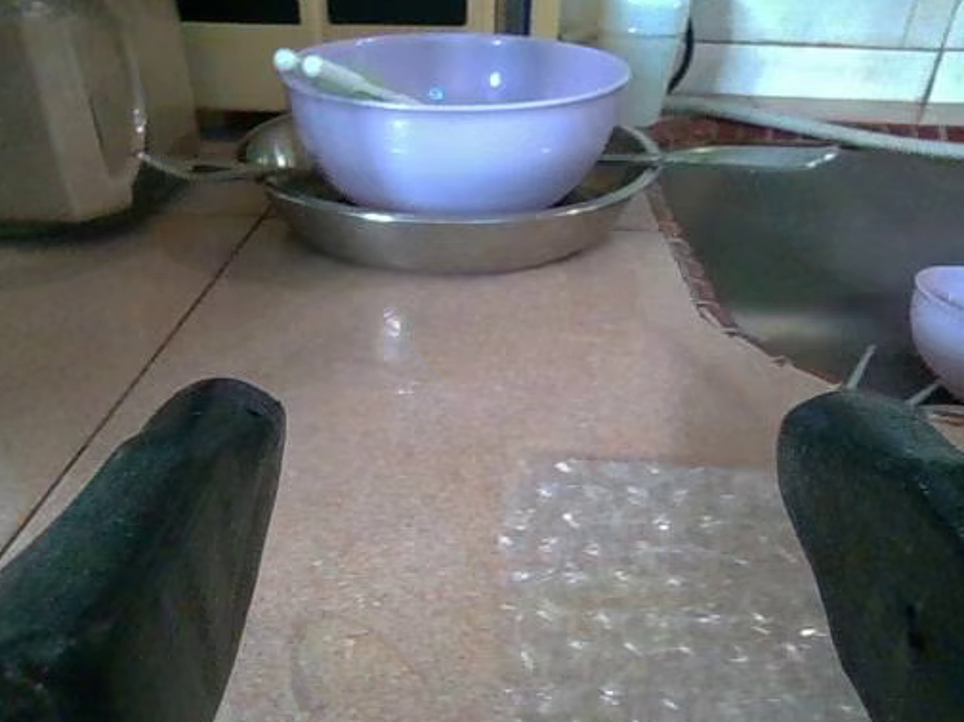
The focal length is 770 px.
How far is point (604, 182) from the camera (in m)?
0.328
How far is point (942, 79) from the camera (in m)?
0.541
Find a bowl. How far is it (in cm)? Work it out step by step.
Location: (516, 121)
Opposite edges: (296, 124), (613, 124)
Span in pixels = 613 − 296 = 317 px
True span ≈ 12.2 cm
Distance = focal length × true span ÷ span in pixels = 770 × 12.2 ÷ 317 = 29.6 cm
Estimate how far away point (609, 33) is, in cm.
44.2
